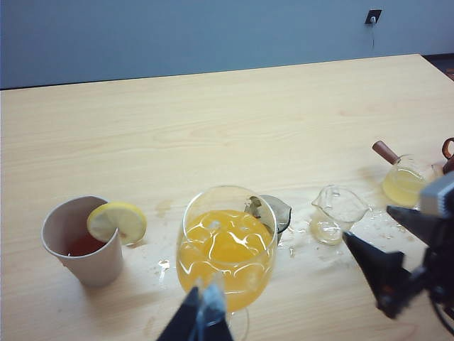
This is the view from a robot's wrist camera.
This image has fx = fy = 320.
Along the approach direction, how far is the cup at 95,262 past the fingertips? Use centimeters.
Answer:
approximately 17.5 centimeters
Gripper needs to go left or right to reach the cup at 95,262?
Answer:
left
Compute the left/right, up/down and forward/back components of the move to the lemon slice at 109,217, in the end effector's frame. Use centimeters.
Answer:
11.8 centimeters left, 11.9 centimeters down, 19.8 centimeters forward
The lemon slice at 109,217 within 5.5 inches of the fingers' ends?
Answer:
nope
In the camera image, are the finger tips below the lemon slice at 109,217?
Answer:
yep
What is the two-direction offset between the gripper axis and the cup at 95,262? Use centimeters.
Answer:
13.1 centimeters left, 15.9 centimeters down
